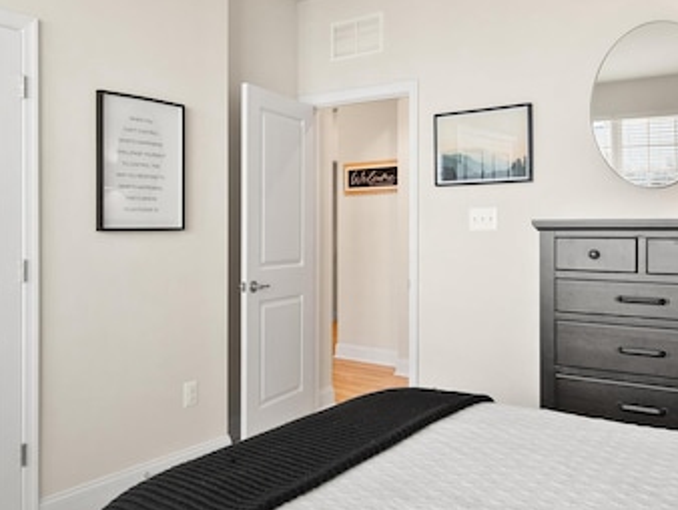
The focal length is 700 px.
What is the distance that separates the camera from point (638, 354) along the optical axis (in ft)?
9.03

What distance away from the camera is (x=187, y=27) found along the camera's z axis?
3.41 metres

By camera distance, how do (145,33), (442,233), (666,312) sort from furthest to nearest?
(442,233), (145,33), (666,312)

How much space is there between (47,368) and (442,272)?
2015 mm

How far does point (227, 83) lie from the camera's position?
3.72 m

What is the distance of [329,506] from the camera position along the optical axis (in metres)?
1.49

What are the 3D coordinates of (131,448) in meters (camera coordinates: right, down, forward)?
(-0.95, 0.87, 3.27)

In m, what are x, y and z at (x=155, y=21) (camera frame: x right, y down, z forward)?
(-0.87, -1.11, 3.25)

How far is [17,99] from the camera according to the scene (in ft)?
8.84

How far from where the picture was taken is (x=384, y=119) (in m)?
6.28

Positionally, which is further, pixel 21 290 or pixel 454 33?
pixel 454 33

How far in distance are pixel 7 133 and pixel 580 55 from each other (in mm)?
2589

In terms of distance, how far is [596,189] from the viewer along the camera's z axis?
10.9 feet

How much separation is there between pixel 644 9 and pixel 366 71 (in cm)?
154

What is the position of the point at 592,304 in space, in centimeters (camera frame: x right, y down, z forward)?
(102, 19, 285)

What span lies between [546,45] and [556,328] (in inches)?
56.7

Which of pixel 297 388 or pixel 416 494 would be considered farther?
pixel 297 388

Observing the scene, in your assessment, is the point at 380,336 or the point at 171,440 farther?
the point at 380,336

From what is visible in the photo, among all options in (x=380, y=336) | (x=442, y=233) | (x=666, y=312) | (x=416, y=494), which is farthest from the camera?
(x=380, y=336)

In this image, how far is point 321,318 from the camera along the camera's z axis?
181 inches

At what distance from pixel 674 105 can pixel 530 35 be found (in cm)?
79

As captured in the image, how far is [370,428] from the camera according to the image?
2.01m

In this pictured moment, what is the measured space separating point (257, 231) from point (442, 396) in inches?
67.4
